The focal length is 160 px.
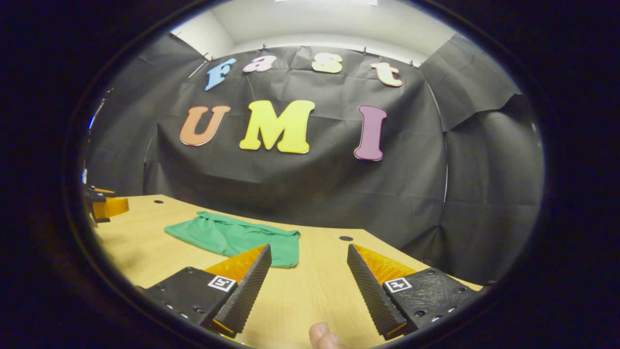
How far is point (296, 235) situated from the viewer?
0.513 m

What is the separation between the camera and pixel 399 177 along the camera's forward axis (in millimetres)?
666

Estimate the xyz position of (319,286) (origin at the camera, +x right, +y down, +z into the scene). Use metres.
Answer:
(0.015, 0.237, 0.232)

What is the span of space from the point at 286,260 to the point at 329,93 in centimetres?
84.6

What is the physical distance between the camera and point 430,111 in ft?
2.195

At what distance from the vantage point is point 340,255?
0.389 m

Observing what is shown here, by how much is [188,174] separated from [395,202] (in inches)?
42.50

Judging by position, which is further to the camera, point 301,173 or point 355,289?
point 301,173

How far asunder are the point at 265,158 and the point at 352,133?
16.84 inches

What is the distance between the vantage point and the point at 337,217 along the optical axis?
0.705 meters

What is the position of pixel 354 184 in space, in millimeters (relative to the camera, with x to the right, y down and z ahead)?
(199, 30, 700)

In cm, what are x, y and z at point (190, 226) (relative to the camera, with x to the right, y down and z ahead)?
(-38.8, 17.3, 35.8)

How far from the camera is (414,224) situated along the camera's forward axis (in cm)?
61.7

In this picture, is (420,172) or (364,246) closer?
(364,246)

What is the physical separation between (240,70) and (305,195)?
3.411ft

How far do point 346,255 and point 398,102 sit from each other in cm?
89.1

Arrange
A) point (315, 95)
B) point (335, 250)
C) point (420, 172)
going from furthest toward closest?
1. point (315, 95)
2. point (420, 172)
3. point (335, 250)

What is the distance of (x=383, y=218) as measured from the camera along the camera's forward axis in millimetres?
666

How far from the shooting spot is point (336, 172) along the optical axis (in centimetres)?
69.6

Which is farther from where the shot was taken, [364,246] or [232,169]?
[232,169]

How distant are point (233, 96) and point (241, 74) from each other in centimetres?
22.1

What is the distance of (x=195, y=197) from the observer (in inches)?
25.76

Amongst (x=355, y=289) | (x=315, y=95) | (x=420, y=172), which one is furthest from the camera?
(x=315, y=95)
